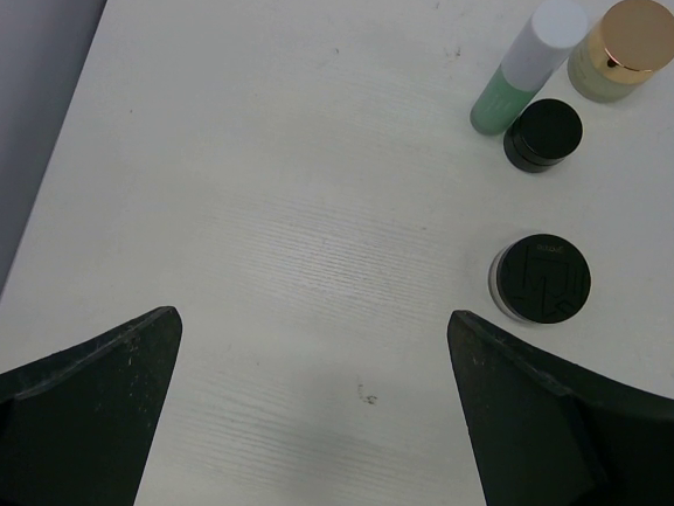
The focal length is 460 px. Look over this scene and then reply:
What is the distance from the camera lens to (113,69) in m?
0.360

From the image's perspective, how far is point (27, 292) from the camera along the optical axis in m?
0.331

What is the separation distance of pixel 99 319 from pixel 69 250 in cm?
5.8

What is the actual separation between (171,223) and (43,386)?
0.272m

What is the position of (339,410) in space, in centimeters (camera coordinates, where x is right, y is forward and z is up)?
(0.2, 31.9, -11.1)

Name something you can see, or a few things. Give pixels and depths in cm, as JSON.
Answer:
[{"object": "green bottle", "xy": [522, 73], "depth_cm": 26.8}, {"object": "tan jar", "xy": [622, 50], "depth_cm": 31.4}]

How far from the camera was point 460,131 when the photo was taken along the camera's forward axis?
1.155 feet

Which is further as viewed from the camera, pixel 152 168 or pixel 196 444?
pixel 152 168

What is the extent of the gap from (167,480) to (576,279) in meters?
0.313

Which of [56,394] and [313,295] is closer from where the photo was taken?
[56,394]

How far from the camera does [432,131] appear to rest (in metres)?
0.352

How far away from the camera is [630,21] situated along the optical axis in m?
0.317

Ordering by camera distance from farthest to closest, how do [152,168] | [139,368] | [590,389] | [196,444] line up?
[152,168] → [196,444] → [139,368] → [590,389]

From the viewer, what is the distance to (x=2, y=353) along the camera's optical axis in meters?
0.324

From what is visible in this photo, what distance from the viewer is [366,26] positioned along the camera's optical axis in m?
0.366

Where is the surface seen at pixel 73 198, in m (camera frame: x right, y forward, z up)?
(-0.201, 0.343, 0.042)

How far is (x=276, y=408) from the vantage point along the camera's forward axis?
0.319 m
